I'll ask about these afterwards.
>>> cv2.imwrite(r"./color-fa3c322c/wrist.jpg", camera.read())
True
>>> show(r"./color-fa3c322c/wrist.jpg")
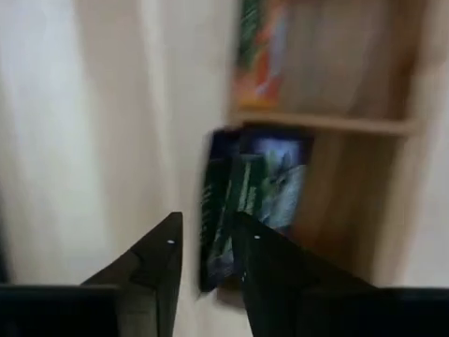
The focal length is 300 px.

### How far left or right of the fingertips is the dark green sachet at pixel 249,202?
right 1.8 centimeters

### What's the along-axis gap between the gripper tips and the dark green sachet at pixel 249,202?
1.8 centimeters

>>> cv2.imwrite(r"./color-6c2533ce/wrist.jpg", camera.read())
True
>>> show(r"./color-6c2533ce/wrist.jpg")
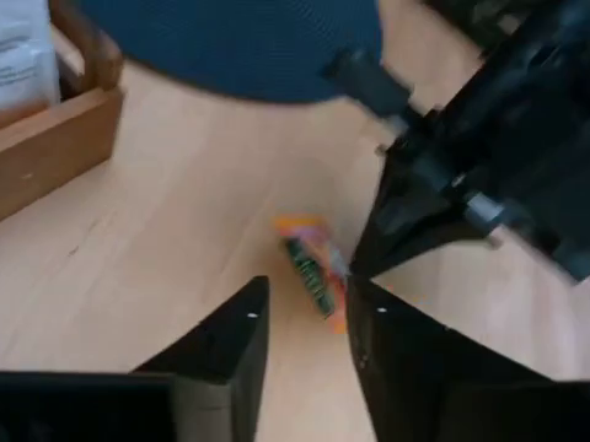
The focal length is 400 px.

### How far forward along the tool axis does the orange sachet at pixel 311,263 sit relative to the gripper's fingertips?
11.9 centimeters

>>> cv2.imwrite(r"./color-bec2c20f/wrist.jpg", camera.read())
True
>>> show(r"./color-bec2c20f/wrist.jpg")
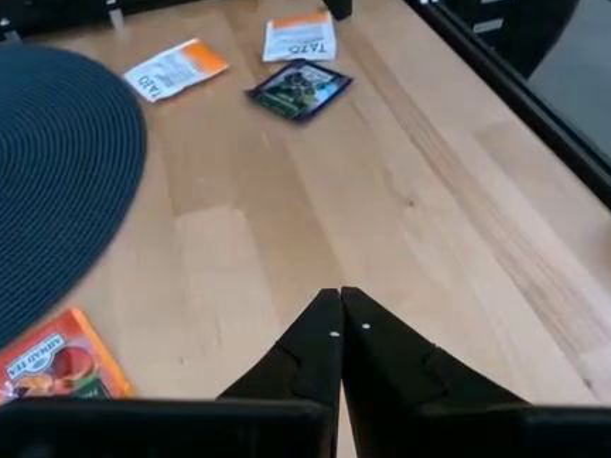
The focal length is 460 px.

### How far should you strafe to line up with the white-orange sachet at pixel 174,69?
left 11.5 centimeters

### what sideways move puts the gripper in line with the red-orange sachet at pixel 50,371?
left 14.1 centimeters

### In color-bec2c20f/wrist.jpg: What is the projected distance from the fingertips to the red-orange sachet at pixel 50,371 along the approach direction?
11.3 centimeters

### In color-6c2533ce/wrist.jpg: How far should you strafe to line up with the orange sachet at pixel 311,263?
right 2.1 centimeters

